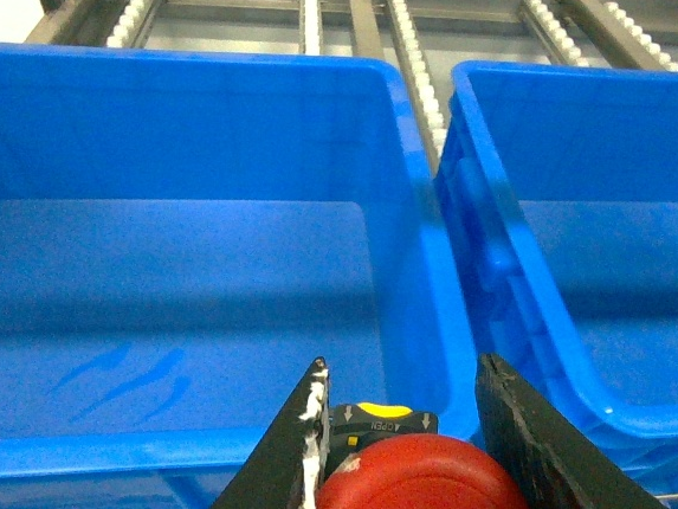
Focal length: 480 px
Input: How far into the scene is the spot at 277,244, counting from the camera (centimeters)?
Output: 48.0
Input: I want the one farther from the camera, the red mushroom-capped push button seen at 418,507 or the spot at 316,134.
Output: spot at 316,134
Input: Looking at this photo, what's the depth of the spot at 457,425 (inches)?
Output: 8.2
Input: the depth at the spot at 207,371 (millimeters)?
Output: 395
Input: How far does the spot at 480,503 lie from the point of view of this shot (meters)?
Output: 0.067
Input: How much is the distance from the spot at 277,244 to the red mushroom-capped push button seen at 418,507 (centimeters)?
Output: 42.3
